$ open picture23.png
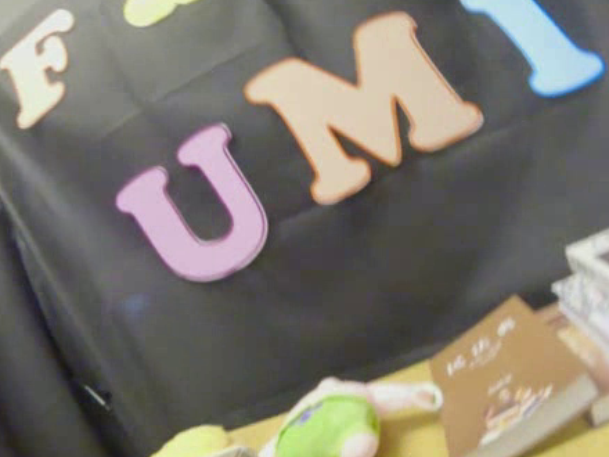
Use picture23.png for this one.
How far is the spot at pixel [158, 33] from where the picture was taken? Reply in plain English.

The spot at pixel [158, 33] sits about 90.0 cm away.

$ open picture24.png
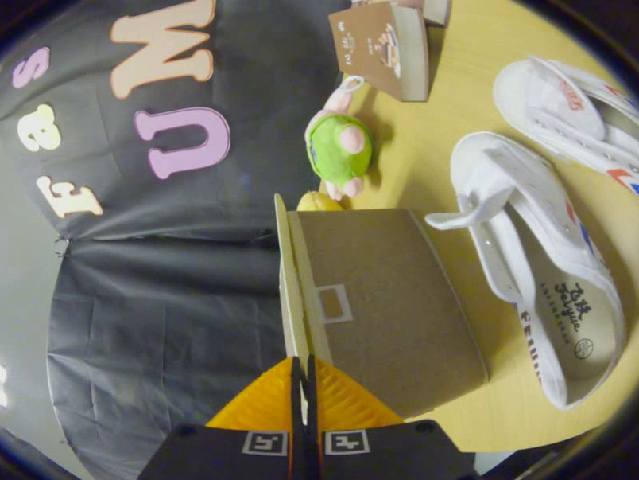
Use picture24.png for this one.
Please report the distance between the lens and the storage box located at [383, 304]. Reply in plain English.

21.7 cm.

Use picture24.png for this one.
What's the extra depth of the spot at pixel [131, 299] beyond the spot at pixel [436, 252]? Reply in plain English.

Depth difference is 52.8 cm.

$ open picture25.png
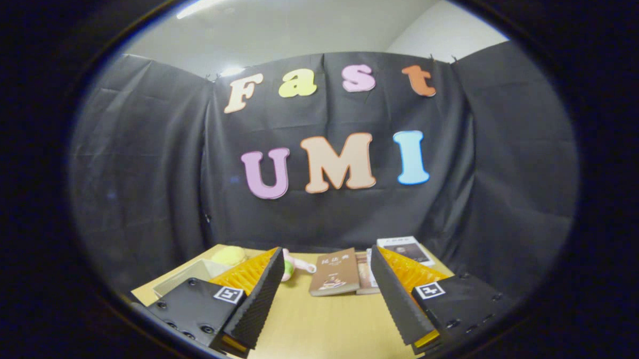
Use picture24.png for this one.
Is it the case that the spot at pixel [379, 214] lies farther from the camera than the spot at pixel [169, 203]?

No

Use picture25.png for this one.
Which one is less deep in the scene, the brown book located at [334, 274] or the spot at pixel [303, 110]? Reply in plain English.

Looks like the brown book located at [334, 274].

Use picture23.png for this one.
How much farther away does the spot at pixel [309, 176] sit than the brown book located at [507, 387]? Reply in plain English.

Close to 43.6 cm.

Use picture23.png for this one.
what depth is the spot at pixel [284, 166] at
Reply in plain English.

The spot at pixel [284, 166] sits about 87.2 cm away.

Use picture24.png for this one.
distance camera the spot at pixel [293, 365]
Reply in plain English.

About 12.6 cm.

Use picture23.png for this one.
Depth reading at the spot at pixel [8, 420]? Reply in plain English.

Looks like 73.8 cm.

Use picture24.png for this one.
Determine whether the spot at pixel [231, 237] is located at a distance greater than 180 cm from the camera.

No

